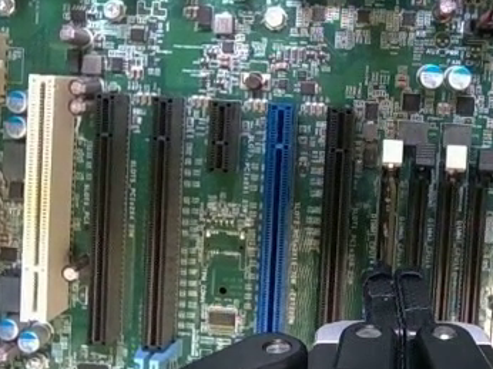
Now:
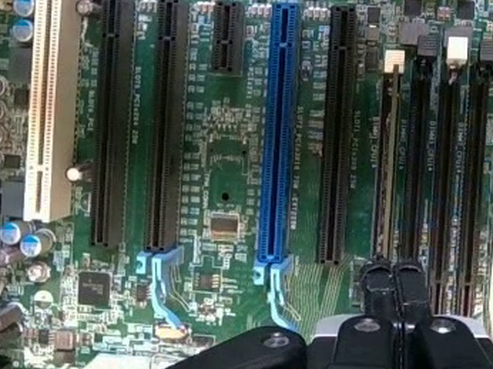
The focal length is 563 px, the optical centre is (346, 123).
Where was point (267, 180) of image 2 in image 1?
[264, 274]
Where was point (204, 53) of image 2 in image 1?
[199, 147]
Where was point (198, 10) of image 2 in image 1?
[193, 104]
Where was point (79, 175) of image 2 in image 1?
[75, 275]
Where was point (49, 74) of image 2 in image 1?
[43, 175]
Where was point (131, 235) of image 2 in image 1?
[129, 328]
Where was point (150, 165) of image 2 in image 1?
[146, 262]
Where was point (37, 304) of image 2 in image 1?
out of view
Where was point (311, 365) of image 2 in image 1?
on the gripper
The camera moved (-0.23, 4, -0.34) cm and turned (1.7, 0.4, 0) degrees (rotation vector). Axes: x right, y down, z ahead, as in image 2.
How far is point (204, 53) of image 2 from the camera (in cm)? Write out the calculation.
Same point in image 1: (199, 147)
Lens distortion: small
With the camera's turn undone = (199, 147) rotated by (-1.7, -0.4, 0) degrees = (195, 164)
Parallax in y = 164 − 53 = 111 px
Pixels from centre = 164 − 123 = 41 px
Depth = (focal length × move down − pixels from centre × move ahead) ÷ parallax = (563 × 4 − 41 × (-0.34)) ÷ 111 = (2252 − (-13.94)) ÷ 111 = 2265.94 ÷ 111 = 20.4 cm
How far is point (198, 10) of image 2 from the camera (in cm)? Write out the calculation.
Same point in image 1: (193, 104)
Lens distortion: small
With the camera's turn undone = (193, 104) rotated by (-1.7, -0.4, 0) degrees = (189, 121)
Parallax in y = 121 − 10 = 111 px
Pixels from centre = 121 − 123 = -2 px
Depth = (focal length × move down − pixels from centre × move ahead) ÷ parallax = (563 × 4 − (-2) × (-0.34)) ÷ 111 = (2252 − 0.68) ÷ 111 = 2251.32 ÷ 111 = 20.3 cm
